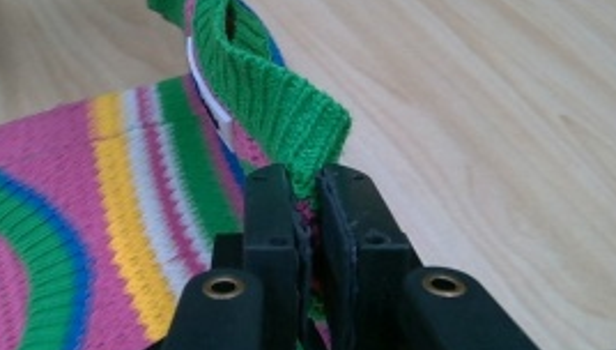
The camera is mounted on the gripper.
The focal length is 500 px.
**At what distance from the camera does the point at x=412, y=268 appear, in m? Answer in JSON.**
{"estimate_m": 0.077}

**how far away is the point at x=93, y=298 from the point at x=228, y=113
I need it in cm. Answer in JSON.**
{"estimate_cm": 8.7}

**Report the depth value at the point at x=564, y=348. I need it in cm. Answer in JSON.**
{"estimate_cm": 18.2}

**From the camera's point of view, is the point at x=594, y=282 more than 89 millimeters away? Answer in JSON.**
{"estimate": true}

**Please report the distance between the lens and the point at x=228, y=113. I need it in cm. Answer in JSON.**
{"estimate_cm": 14.9}

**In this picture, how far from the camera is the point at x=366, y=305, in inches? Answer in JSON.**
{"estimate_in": 3.0}

